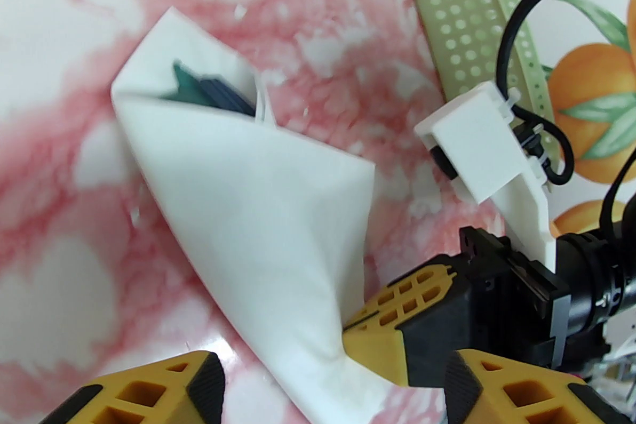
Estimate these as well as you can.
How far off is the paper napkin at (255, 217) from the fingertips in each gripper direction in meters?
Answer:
0.022 m to the left, 0.010 m up, 0.060 m forward.
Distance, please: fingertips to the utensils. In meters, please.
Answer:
0.106 m.
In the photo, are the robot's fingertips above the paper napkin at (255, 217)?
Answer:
No.
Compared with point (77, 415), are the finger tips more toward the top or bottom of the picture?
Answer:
Top.
